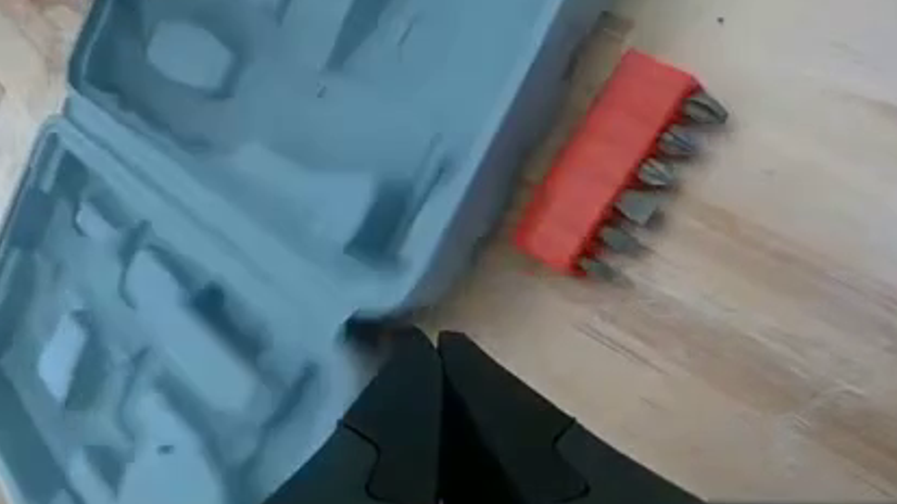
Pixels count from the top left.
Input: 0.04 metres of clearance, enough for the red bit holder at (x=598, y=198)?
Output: yes
